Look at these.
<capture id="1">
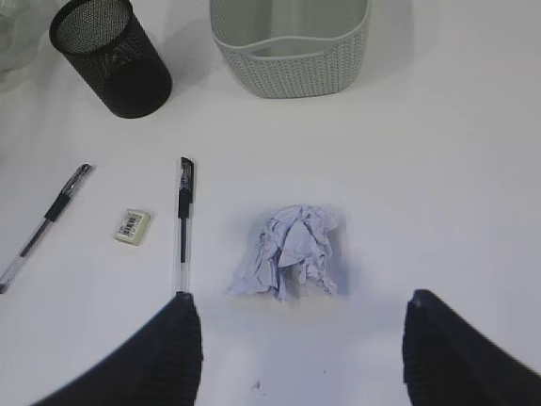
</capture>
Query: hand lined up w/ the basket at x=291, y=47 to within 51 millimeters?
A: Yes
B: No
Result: A: Yes
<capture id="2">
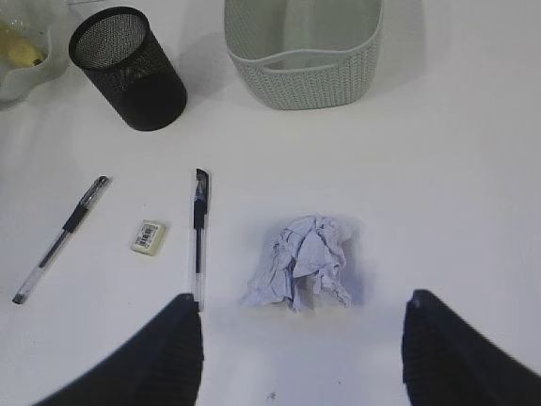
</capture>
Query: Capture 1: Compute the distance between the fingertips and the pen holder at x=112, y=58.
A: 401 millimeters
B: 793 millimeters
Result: A: 401 millimeters
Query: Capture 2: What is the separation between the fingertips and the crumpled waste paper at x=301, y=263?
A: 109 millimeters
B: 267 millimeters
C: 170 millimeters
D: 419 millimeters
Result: B: 267 millimeters
